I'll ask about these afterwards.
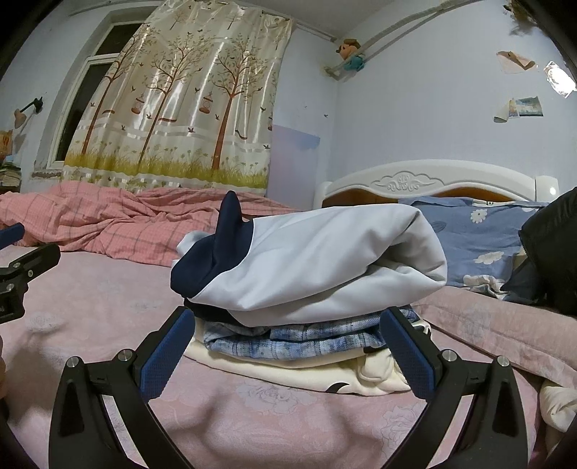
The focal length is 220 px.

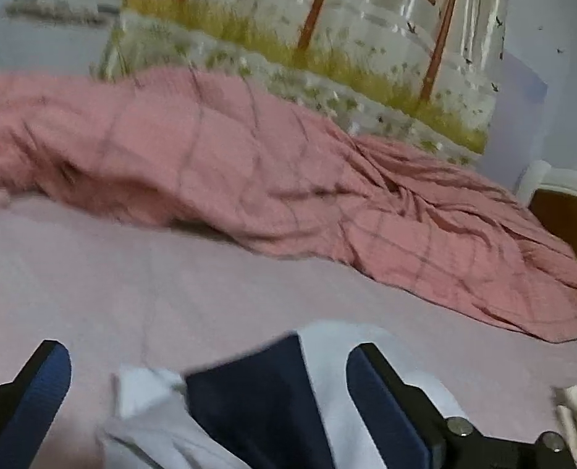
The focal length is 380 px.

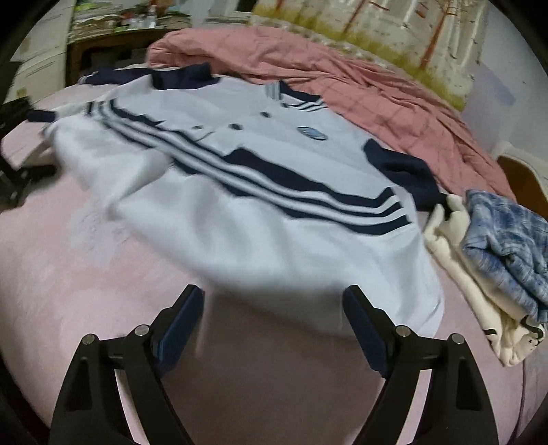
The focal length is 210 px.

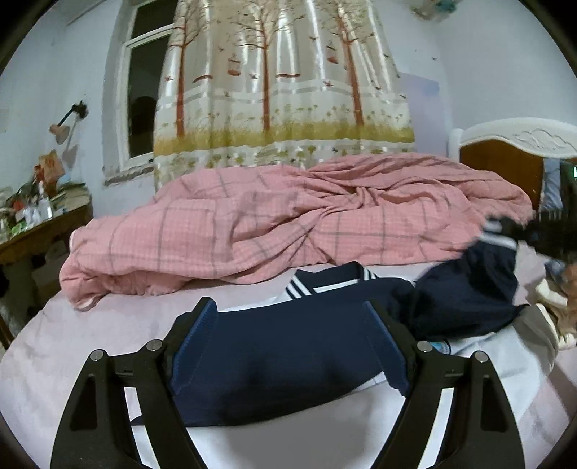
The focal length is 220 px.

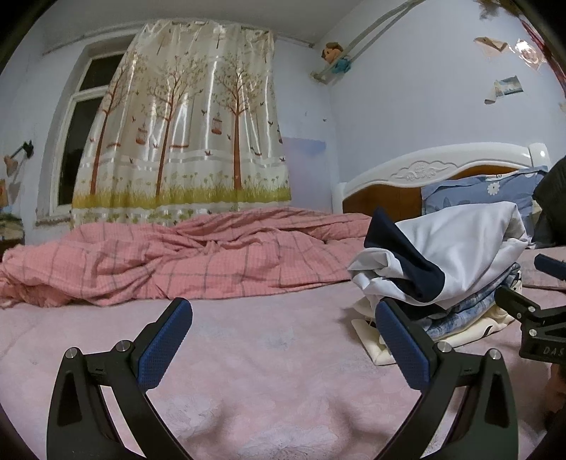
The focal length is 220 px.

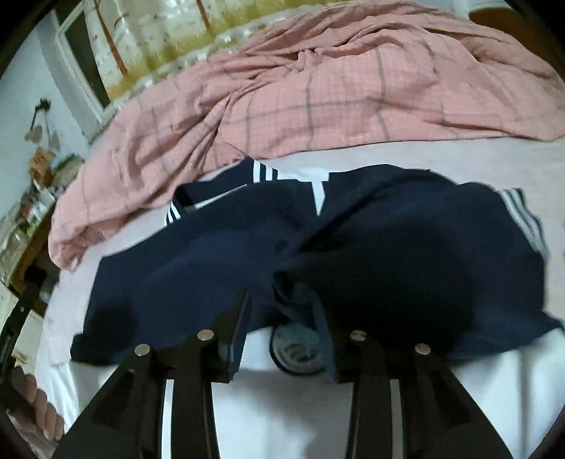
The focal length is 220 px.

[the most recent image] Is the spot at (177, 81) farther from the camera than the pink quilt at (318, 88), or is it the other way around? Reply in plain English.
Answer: That's the spot at (177, 81).
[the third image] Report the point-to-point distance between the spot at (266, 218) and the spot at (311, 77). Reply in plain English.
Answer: Approximately 66.0 centimeters.
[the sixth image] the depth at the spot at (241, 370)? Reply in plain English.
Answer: About 14.6 centimeters.
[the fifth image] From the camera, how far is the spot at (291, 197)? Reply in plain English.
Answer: The spot at (291, 197) sits about 142.5 centimeters away.
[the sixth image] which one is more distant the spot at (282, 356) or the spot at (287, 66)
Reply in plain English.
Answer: That would be the spot at (287, 66).
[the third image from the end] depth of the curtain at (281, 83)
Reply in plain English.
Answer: Around 83.8 centimeters.
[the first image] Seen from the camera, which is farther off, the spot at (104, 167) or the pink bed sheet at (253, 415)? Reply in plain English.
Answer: That's the spot at (104, 167).
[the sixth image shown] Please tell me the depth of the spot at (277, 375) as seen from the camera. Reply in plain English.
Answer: Depth: 13.6 centimeters.
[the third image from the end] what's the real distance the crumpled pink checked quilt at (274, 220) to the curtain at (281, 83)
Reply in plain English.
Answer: Estimated: 75.0 centimeters.
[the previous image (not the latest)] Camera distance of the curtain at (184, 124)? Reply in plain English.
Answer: The camera is 104.7 centimeters from the curtain at (184, 124).
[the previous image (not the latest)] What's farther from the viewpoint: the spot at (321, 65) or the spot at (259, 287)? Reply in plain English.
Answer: It would be the spot at (321, 65).
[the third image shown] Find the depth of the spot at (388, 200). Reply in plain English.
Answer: Roughly 21.7 centimeters.
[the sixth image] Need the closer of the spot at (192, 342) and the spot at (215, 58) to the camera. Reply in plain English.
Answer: I'd say the spot at (192, 342).
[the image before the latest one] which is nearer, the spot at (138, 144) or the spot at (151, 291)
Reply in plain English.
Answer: The spot at (151, 291) is nearer.
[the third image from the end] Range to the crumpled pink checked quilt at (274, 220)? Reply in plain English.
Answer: It's about 52.3 centimeters away.
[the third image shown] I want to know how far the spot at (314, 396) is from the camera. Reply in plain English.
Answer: The depth is 9.2 centimeters.
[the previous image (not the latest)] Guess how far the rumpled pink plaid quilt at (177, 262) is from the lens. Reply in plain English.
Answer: Around 60.8 centimeters.
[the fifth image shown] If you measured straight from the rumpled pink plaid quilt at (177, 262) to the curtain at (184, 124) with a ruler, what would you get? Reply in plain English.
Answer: The distance is about 88.2 centimeters.
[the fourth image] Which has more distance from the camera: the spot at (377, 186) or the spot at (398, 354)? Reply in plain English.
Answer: That would be the spot at (377, 186).
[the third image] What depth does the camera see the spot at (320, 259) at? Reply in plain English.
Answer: Approximately 13.3 centimeters.
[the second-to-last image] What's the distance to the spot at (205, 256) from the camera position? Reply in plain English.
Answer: 62.3 centimeters from the camera.
